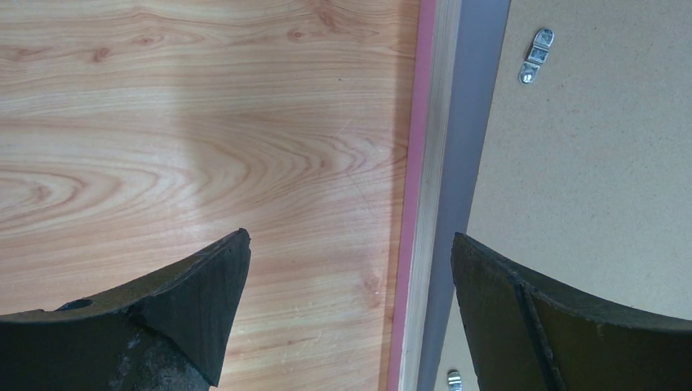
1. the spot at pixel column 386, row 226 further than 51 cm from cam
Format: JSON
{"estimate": false}
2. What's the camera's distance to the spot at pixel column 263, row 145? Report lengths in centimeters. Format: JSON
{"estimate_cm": 20.4}
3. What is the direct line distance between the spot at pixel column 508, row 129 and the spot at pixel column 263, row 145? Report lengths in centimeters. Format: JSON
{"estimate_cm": 16.5}
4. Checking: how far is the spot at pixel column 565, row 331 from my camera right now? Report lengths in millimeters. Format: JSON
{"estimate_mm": 72}
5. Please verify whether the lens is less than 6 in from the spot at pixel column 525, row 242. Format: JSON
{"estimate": false}
